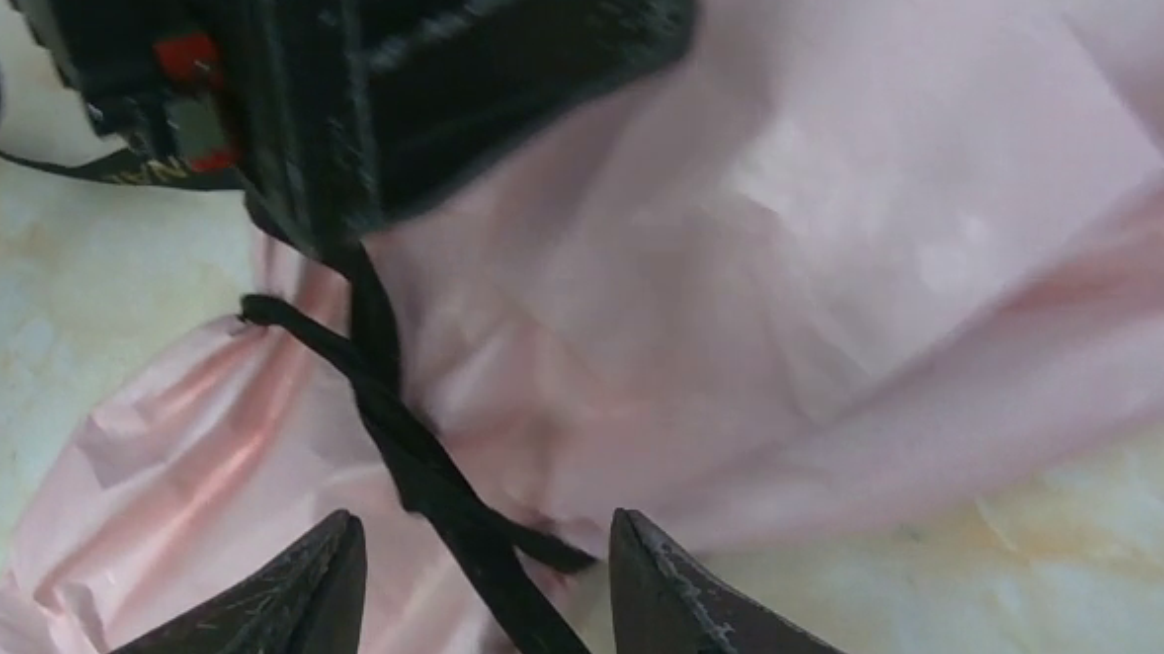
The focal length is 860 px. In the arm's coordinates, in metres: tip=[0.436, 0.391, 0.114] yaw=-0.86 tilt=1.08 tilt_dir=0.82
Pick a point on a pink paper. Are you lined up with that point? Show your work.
Pink paper: at (941, 236)
Where the gripper would land, going straight down: (521, 539)
Error right in the image ~ 0.075 m
Error up in the image ~ 0.044 m
Image right, in the arm's axes = (cos(yaw), sin(yaw)) = (cos(-0.86), sin(-0.86)) = (0.652, -0.758)
Image up, in the arm's axes = (-sin(yaw), cos(yaw)) = (0.758, 0.652)
Move = error right * image right + error up * image up = 0.075 * (0.652, -0.758) + 0.044 * (0.758, 0.652) = (0.082, -0.028) m
New position = tip + move = (0.436, 0.391) + (0.082, -0.028) = (0.518, 0.363) m
Length of the move = sqrt(0.082**2 + (-0.028)**2) = 0.087 m
Lined up (within 0.02 m)? 0.087 >= 0.02, so no
